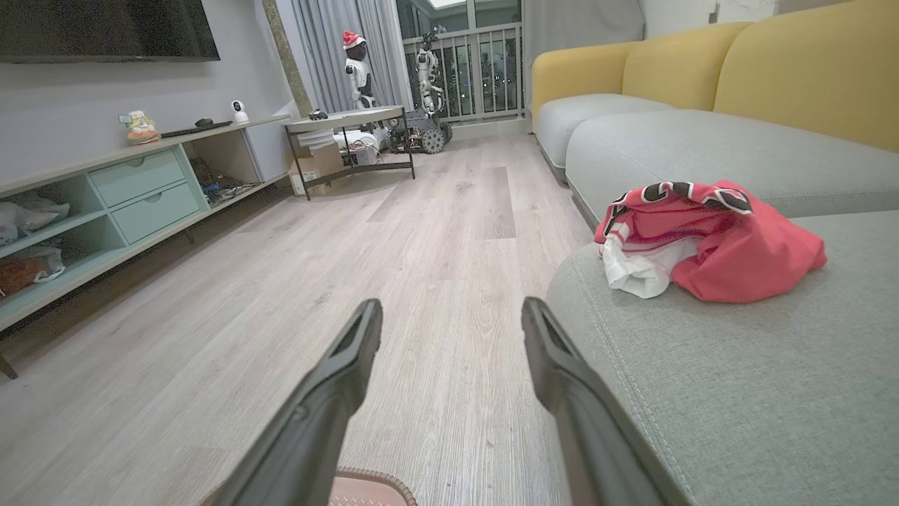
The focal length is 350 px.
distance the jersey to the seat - 15.3 cm
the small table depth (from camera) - 219.3 cm
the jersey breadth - 11.1 cm
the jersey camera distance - 36.2 cm
